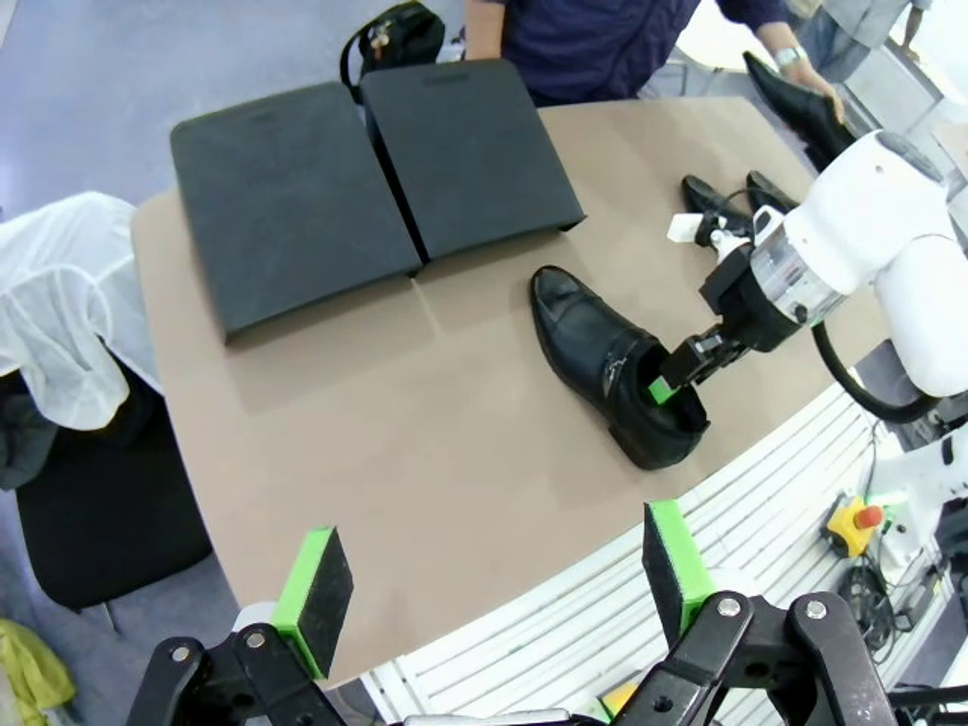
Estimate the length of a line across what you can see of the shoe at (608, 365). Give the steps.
Physical span: about 9.8 cm
Opposite edges: (578, 392), (647, 333)
Span in the image = sqrt((647 - 578)^2 + (392 - 333)^2) = 91 px
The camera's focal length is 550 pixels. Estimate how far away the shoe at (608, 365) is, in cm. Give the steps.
Depth = focal length * physical span / span in the image = 550 * 9.8 / 91 = 59.2 cm
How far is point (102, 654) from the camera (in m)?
1.02
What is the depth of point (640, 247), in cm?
73.7
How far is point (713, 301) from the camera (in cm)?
48.0
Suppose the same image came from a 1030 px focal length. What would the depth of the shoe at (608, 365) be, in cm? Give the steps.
Depth = focal length * physical span / span in the image = 1030 * 9.8 / 91 = 110.9 cm
